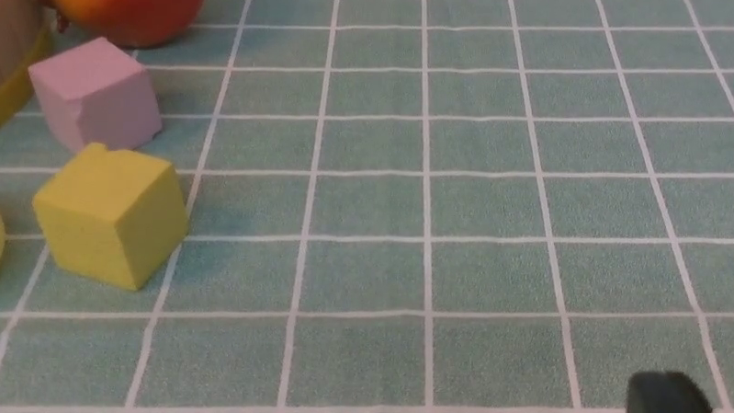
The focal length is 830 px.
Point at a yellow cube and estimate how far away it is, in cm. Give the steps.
Location: (110, 204)
Edges: (37, 192), (185, 236)
Size in the image = √((185 − 37)² + (236 − 192)²) = 154 px
Physical size ≈ 5.5 cm
Distance from the camera = focal length × physical size / size in the image = 830 × 5.5 / 154 = 29.6 cm
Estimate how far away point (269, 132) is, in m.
0.38
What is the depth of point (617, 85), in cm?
40.6
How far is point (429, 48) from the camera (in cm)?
43.1
